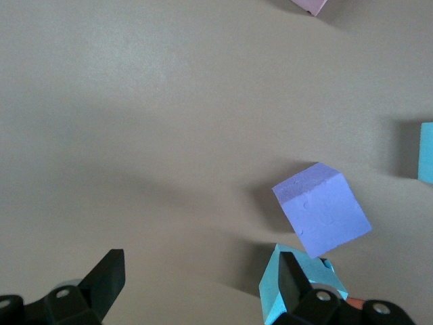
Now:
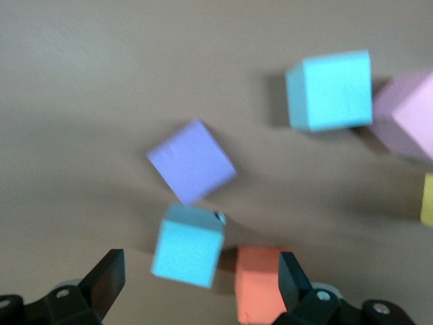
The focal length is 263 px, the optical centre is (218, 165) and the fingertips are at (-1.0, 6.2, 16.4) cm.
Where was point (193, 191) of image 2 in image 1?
[323, 244]
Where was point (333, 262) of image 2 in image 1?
out of view
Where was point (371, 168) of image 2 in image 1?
out of view
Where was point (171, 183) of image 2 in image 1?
[300, 232]
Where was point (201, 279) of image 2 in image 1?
out of view
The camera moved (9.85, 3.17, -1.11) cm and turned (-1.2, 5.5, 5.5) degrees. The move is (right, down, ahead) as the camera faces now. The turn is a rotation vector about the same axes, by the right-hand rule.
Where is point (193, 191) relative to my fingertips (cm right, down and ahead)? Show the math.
Same point in image 1: (323, 244)
Lens distortion: small
Corrected for the turn = (323, 244) rotated by (1.2, -5.5, -5.5) degrees = (301, 227)
Parallax in x = 301 - 193 = 108 px
Pixels from centre = 301 - 218 = 83 px
Depth = (focal length × move right - pixels from centre × move ahead) / parallax = (263 × 9.85 - 83 × (-1.11)) / 108 = (2590.55 - (-92.13)) / 108 = 2682.68 / 108 = 24.8 cm
Right of the camera = (x - centre x) × depth / focal length = (193 - 218) × 24.8 / 263 = -2.4 cm
Down from the camera = (y - centre y) × depth / focal length = (191 - 165) × 24.8 / 263 = 2.5 cm
Offset = (right, down, depth) - fingertips = (-2.4, 2.5, 24.8) - (-1.0, 6.2, 16.4) = (-1.4, -3.7, 8.4) cm
Would closing now pinch that exact spot? no
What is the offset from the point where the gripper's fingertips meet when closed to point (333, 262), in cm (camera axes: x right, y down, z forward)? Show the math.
Same point in image 1: out of view, so can't triangulate
Depth by eye ≈ 32.7 cm
Right of the camera ≈ 14.5 cm
Down from the camera ≈ 12.2 cm
Offset = (right, down, depth) - fingertips = (14.5, 12.2, 32.7) - (-1.0, 6.2, 16.4) = (15.5, 6.0, 16.3) cm
Would closing now pinch that exact spot? no
